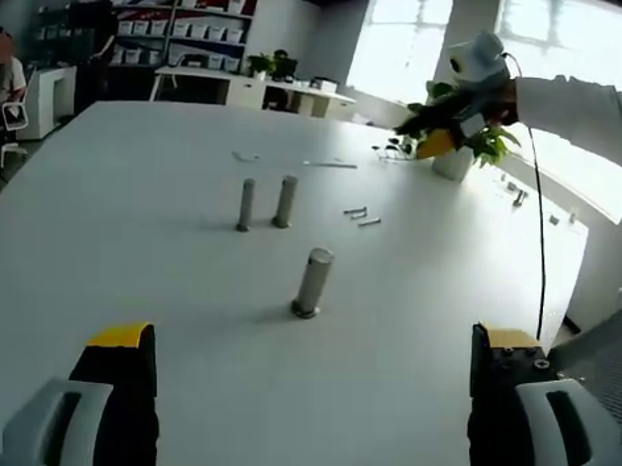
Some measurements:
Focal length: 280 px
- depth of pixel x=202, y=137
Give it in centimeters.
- Around 58.7 cm
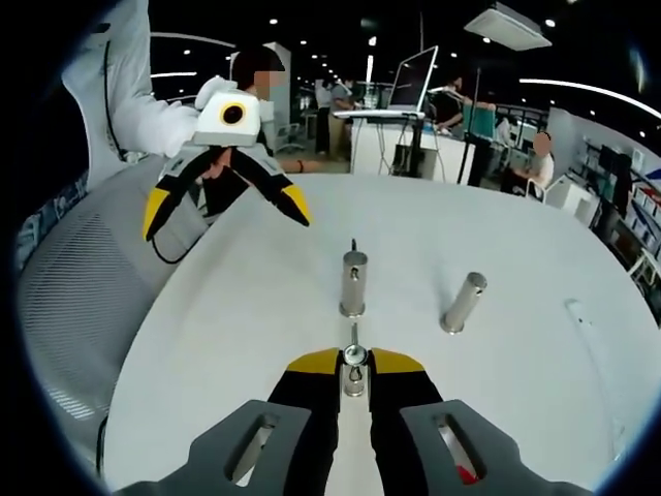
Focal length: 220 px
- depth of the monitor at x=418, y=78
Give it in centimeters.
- Around 48.9 cm
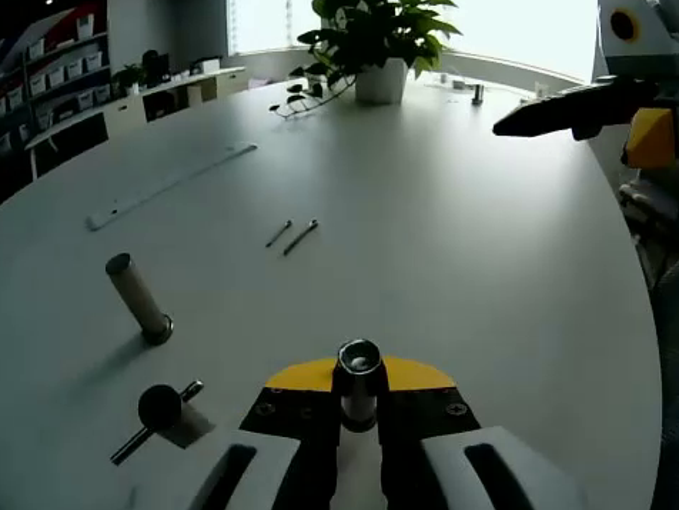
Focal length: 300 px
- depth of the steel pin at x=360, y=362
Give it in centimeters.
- Around 10.4 cm
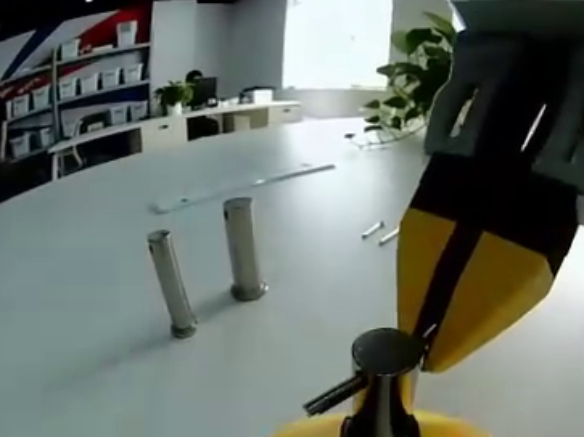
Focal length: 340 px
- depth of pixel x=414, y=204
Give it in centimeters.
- Around 11.1 cm
